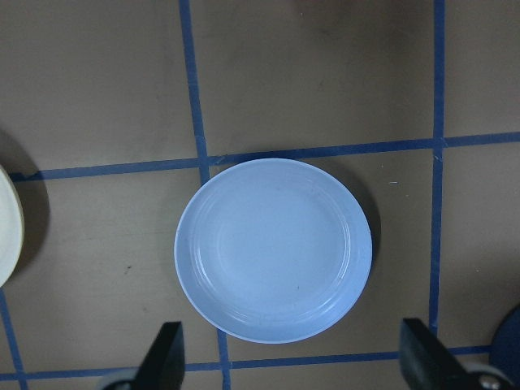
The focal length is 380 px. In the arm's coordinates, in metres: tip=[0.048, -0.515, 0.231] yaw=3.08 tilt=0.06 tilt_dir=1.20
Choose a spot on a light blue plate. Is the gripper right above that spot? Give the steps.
Light blue plate: at (273, 251)
Where the gripper would land: (278, 215)
Offset right in the image: about -0.006 m
Offset up in the image: about -0.039 m
Image right, in the arm's axes = (cos(yaw), sin(yaw)) = (cos(3.08), sin(3.08)) = (-0.998, 0.062)
Image up, in the arm's axes = (-sin(yaw), cos(yaw)) = (-0.062, -0.998)
Move = offset right * image right + offset up * image up = -0.006 * (-0.998, 0.062) + (-0.039) * (-0.062, -0.998) = (0.008, 0.039) m
New position = tip + move = (0.048, -0.515) + (0.008, 0.039) = (0.056, -0.476) m
Distance to move = sqrt(0.008^2 + 0.039^2) = 0.040 m
Lined up (within 0.02 m)? 0.040 >= 0.02, so no
